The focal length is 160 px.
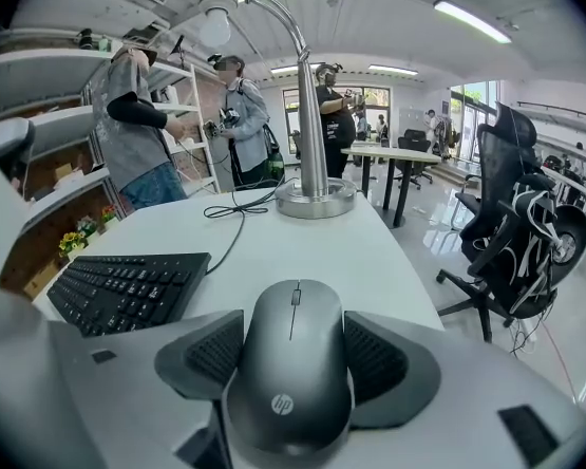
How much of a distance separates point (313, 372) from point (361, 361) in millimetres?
27

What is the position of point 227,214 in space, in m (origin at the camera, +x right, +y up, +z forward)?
(-0.136, 0.040, 0.317)

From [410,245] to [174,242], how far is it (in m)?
1.72

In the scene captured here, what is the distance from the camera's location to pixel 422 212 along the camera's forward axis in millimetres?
1799

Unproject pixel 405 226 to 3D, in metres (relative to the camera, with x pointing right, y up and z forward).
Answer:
(1.277, 0.087, 1.584)

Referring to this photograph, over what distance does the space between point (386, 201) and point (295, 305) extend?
2.17m

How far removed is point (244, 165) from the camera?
43.27 inches

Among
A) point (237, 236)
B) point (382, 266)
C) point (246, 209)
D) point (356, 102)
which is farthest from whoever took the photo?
point (356, 102)

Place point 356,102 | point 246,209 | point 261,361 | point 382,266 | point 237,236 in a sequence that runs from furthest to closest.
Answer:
point 356,102
point 246,209
point 237,236
point 382,266
point 261,361

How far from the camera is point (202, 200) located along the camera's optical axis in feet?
1.43

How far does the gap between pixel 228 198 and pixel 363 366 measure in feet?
1.44

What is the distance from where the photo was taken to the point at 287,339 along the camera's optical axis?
7.9 cm

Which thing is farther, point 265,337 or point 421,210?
point 421,210

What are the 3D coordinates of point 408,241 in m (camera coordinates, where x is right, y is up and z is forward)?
(1.136, -0.070, 1.377)

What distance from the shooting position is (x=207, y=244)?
0.24 m

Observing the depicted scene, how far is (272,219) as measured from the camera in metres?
0.28

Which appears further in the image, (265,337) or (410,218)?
(410,218)

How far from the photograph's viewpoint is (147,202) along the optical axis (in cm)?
63.6

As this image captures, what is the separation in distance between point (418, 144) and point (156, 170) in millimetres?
3244

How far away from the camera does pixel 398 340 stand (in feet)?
0.17

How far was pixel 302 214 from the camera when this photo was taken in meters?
0.27

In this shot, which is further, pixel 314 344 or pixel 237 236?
pixel 237 236

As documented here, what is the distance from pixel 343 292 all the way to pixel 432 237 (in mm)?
1886
